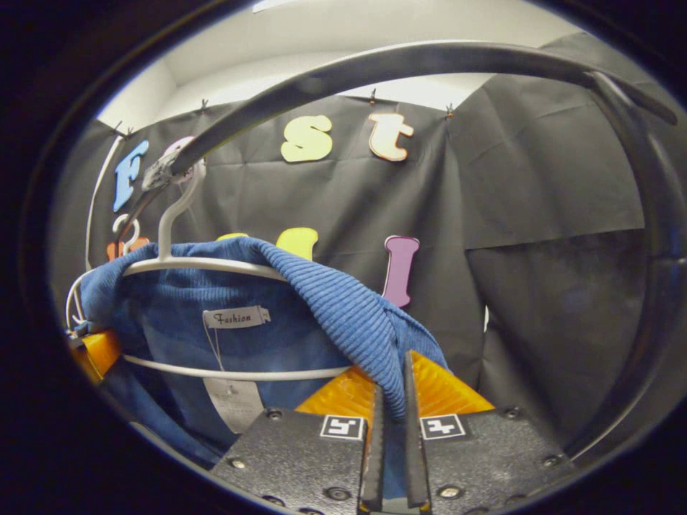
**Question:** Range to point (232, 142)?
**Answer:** 65.2 centimetres

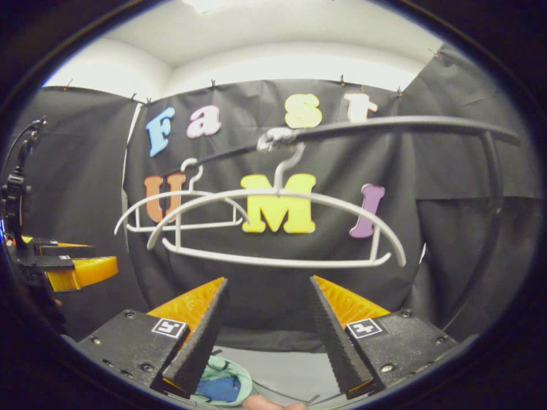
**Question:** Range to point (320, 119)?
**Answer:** 71.5 centimetres

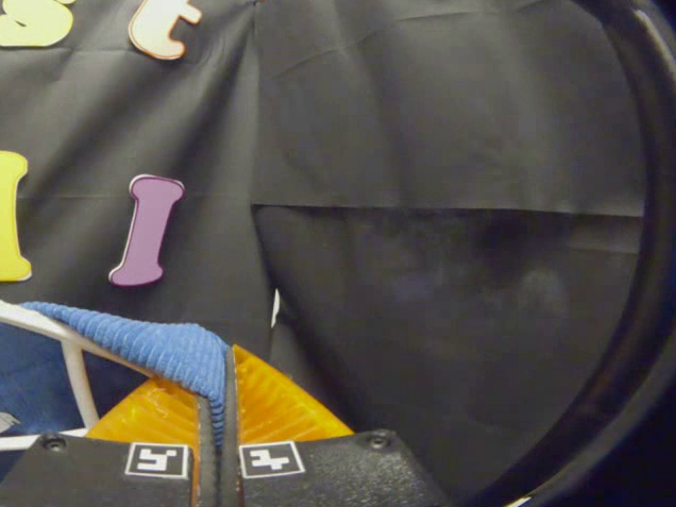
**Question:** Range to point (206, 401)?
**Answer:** 9.7 centimetres

